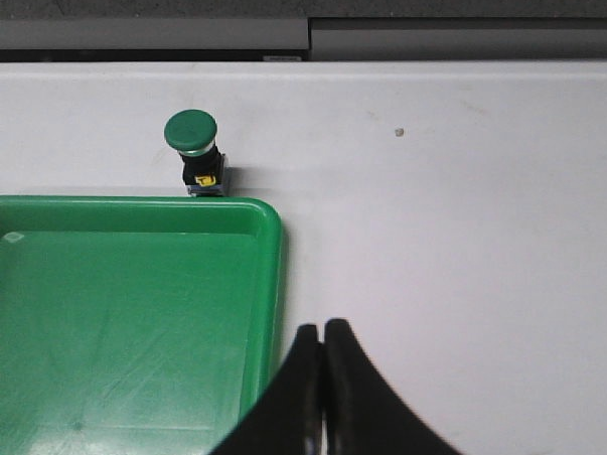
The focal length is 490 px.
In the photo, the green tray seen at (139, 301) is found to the left of the gripper.
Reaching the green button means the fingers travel 98 mm left, 8 mm up and 264 mm forward.
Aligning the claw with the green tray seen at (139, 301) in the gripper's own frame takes 140 mm left and 115 mm down.
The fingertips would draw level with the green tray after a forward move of 232 mm.
